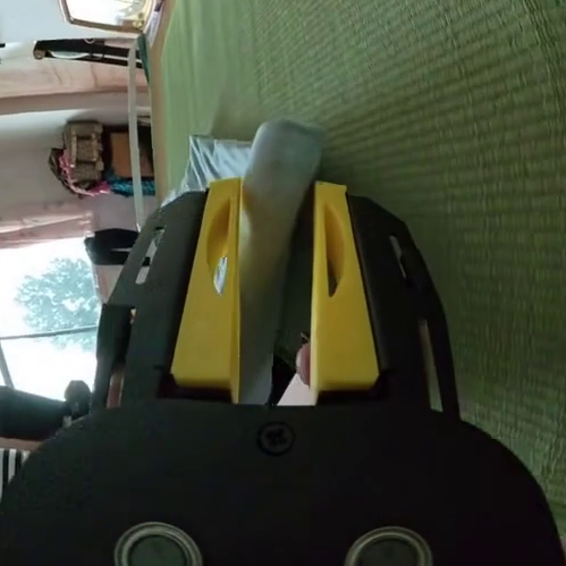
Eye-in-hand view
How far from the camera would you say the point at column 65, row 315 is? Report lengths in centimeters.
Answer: 371.2 cm.
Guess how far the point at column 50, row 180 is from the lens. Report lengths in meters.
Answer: 3.050 m.
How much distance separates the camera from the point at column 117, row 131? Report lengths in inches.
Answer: 111.7 in.
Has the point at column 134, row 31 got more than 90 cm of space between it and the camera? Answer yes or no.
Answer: Yes.
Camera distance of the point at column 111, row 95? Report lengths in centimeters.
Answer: 223.0 cm.
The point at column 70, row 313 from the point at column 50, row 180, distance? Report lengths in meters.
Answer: 1.702 m.
